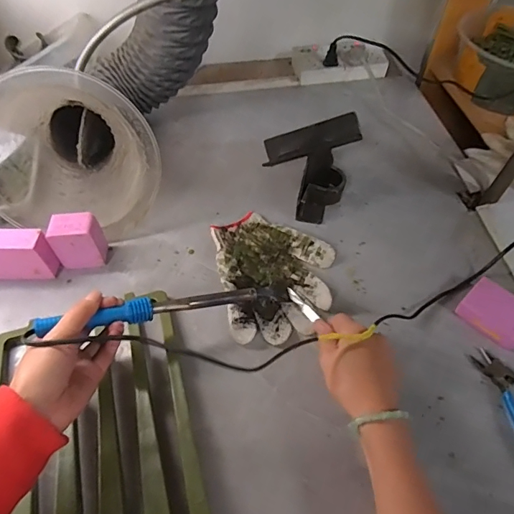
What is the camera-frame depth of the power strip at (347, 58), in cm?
81.3
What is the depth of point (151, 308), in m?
0.444
